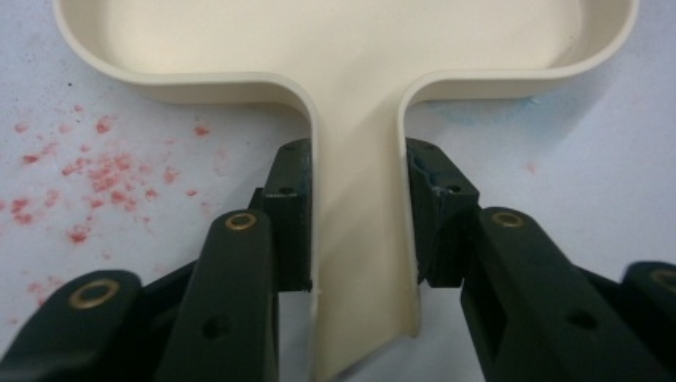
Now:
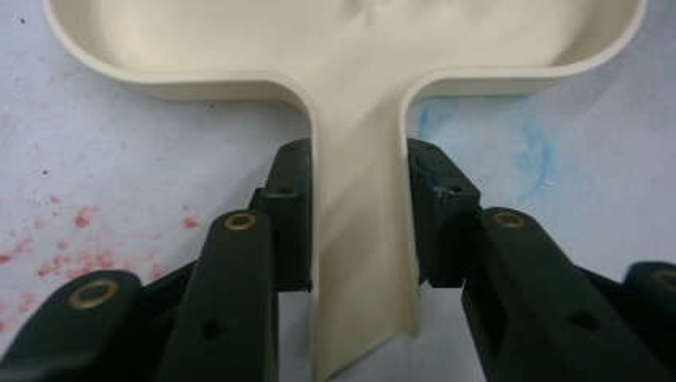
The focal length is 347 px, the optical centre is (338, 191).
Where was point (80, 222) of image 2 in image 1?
[101, 129]
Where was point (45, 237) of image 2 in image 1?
[69, 142]
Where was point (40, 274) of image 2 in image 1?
[64, 174]
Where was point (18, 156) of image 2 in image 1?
[46, 71]
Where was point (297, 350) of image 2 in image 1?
hidden
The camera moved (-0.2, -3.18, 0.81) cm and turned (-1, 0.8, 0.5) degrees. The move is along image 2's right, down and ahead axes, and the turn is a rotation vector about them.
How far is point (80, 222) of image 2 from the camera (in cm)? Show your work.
In image 1: (101, 129)
Lens distortion: small
Without the rotation = (101, 129) rotated by (1, -0.8, -0.5) degrees = (92, 124)
Disparity in y = 124 - 222 = -98 px
Pixels from centre = 124 - 191 = -67 px
Depth = (focal length · move down - pixels from centre · move ahead) / disparity = (347 · (-3.18) - (-67) · 0.81) / (-98) = (-1103.46 - (-54.27)) / (-98) = -1049.19 / (-98) = 10.7 cm
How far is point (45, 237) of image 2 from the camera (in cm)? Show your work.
In image 1: (69, 142)
Lens distortion: small
Without the rotation = (69, 142) rotated by (1, -0.8, -0.5) degrees = (60, 138)
Disparity in y = 138 - 237 = -99 px
Pixels from centre = 138 - 191 = -53 px
Depth = (focal length · move down - pixels from centre · move ahead) / disparity = (347 · (-3.18) - (-53) · 0.81) / (-99) = (-1103.46 - (-42.93)) / (-99) = -1060.53 / (-99) = 10.7 cm
